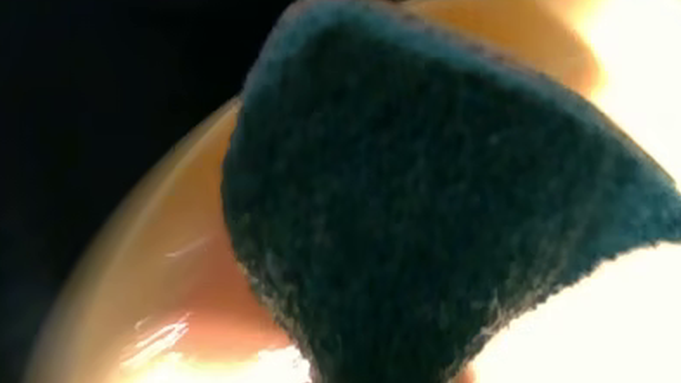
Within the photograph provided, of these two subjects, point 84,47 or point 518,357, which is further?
point 518,357

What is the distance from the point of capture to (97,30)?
0.301 feet

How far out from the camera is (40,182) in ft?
0.321

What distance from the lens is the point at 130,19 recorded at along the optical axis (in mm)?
92

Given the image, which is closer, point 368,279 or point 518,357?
point 368,279

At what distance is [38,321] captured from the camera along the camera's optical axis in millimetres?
105

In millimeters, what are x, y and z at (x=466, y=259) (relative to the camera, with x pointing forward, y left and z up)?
(74, -17, -9)

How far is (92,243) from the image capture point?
0.337ft

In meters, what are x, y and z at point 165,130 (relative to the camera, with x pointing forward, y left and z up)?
(0.098, 0.030, 0.010)

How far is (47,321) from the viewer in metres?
0.106

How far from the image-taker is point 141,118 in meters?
0.097

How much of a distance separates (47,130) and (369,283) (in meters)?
0.060

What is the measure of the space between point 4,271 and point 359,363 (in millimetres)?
68

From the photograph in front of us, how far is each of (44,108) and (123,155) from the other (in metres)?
0.014

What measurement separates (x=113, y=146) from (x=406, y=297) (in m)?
0.057

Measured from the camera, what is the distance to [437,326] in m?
0.073

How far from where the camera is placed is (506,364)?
12.1 cm

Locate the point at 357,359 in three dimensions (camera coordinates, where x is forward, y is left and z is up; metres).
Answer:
(0.073, -0.002, -0.022)

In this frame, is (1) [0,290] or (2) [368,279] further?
(1) [0,290]

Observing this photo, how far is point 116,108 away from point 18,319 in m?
0.044

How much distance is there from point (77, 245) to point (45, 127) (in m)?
0.021
